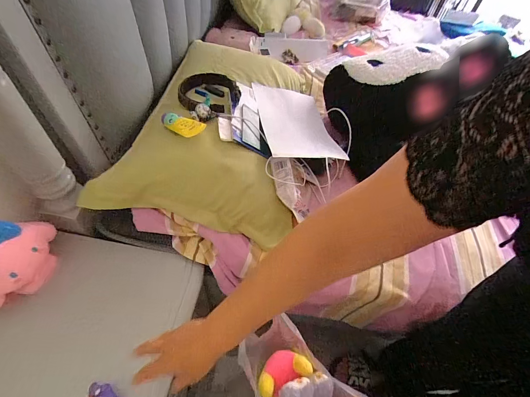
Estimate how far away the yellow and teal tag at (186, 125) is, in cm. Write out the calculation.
Edge pixels: (162, 116), (204, 130)
Physical size ~ 9.3 cm
Size in pixels = sqrt((204 - 162)**2 + (130 - 116)**2) = 44 px
Focal length ~ 270 px
Depth = focal length * physical size / size in pixels = 270 * 9.3 / 44 = 57.1 cm
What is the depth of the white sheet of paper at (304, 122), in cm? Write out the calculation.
Edge pixels: (251, 84), (348, 159)
Physical size ~ 33.1 cm
Size in pixels = sqrt((348 - 251)**2 + (159 - 84)**2) = 123 px
Depth = focal length * physical size / size in pixels = 270 * 33.1 / 123 = 72.7 cm
